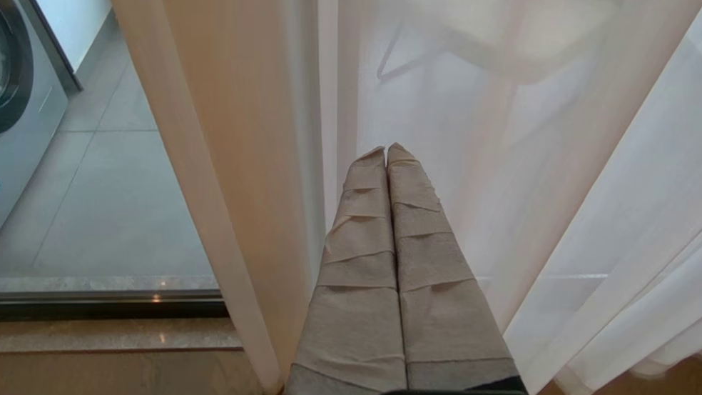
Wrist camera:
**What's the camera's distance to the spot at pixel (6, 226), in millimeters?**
1332 millimeters

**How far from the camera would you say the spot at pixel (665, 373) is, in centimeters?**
114.3 centimeters

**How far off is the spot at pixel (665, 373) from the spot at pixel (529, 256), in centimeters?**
77.6 centimeters

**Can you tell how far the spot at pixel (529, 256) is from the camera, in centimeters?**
67.7 centimeters

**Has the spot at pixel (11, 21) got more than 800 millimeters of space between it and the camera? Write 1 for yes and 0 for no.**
1

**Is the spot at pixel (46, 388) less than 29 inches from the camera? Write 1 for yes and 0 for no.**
0

